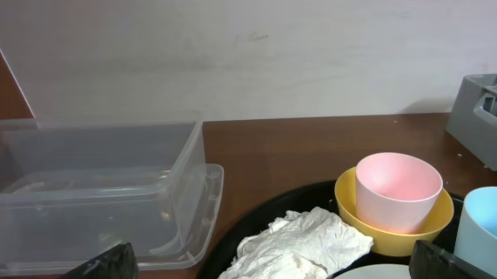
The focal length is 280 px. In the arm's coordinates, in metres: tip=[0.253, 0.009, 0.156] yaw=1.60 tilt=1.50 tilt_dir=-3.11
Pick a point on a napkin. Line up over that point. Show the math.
Napkin: pixel (292, 252)
Going straight down, the gripper lands: below the image
Gap right in the image ≈ 0.011 m
Gap up in the image ≈ 0.109 m
Image right, in the arm's axes = (cos(yaw), sin(yaw)) = (cos(1.60), sin(1.60)) = (-0.029, 1.000)
Image up, in the arm's axes = (-sin(yaw), cos(yaw)) = (-1.000, -0.029)
Move = gap right × image right + gap up × image up = 0.011 × (-0.029, 1.000) + 0.109 × (-1.000, -0.029) = (-0.109, 0.008) m
Goal = tip + move = (0.253, 0.009) + (-0.109, 0.008) = (0.144, 0.017) m
Length of the move = √((-0.109)² + 0.008²) = 0.109 m
Lined up before the move (within 0.02 m)? 0.109 ≥ 0.02, so no
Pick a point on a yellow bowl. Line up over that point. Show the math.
Yellow bowl: pixel (345, 207)
Going straight down, the gripper lands: below the image
Gap right in the image ≈ 0.071 m
Gap up in the image ≈ 0.169 m
Image right, in the arm's axes = (cos(yaw), sin(yaw)) = (cos(1.60), sin(1.60)) = (-0.029, 1.000)
Image up, in the arm's axes = (-sin(yaw), cos(yaw)) = (-1.000, -0.029)
Move = gap right × image right + gap up × image up = 0.071 × (-0.029, 1.000) + 0.169 × (-1.000, -0.029) = (-0.171, 0.066) m
Goal = tip + move = (0.253, 0.009) + (-0.171, 0.066) = (0.082, 0.075) m
Length of the move = √((-0.171)² + 0.066²) = 0.183 m
Lined up before the move (within 0.02 m)? 0.183 ≥ 0.02, so no
